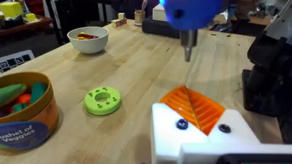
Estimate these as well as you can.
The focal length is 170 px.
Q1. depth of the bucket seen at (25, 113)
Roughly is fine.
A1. The camera is separated from the bucket seen at (25, 113) by 10 inches.

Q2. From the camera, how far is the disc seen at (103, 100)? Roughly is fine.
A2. From where the picture was taken, the disc seen at (103, 100) is about 17 inches away.

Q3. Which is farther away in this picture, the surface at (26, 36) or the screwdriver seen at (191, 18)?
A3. Seen from the camera, of the surface at (26, 36) and the screwdriver seen at (191, 18) the further one is the surface at (26, 36).

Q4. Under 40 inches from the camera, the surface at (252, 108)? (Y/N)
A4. Y.

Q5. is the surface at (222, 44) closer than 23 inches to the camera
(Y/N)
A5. N.

